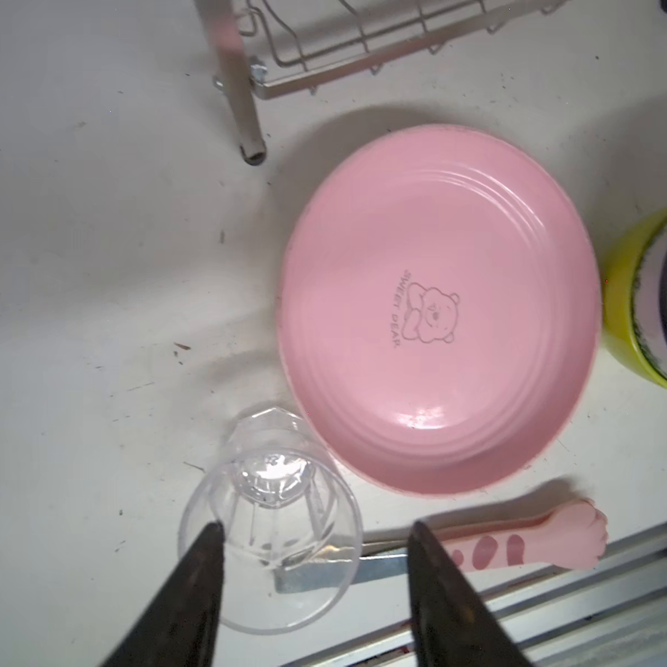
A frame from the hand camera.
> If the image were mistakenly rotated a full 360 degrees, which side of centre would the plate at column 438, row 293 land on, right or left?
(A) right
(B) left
A
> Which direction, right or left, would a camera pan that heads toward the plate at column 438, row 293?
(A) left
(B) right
B
